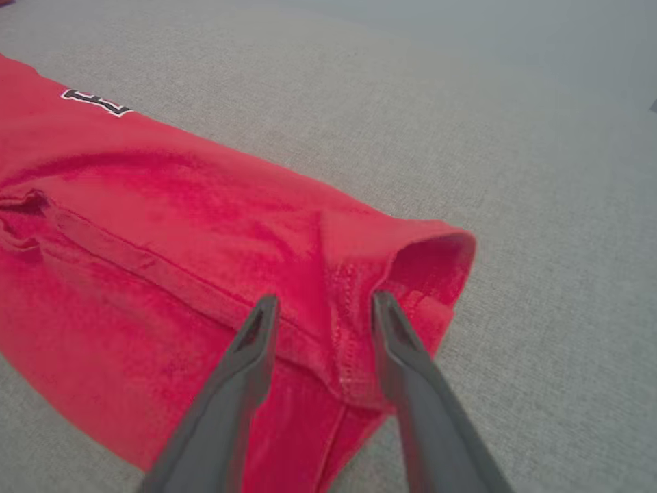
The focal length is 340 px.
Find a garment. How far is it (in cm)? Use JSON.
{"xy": [115, 233], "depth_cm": 15.3}
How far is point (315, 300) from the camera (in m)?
0.132
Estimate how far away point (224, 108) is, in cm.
23.6
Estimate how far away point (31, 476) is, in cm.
13.5
